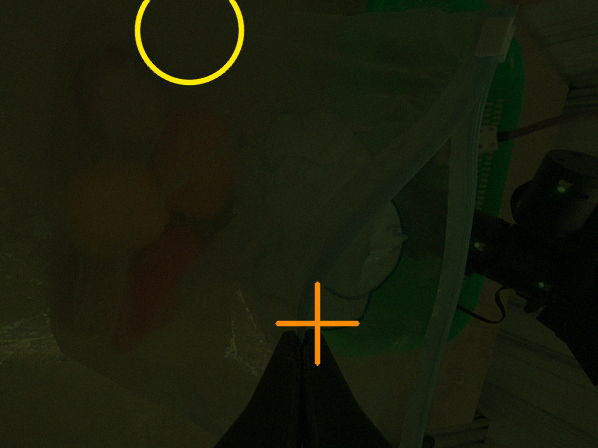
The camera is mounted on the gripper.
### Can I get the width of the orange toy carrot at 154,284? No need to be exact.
Roughly 0.04 meters.

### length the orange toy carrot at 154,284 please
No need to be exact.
It's 0.12 meters long.

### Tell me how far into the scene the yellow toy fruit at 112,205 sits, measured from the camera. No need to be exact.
It's 0.29 meters away.

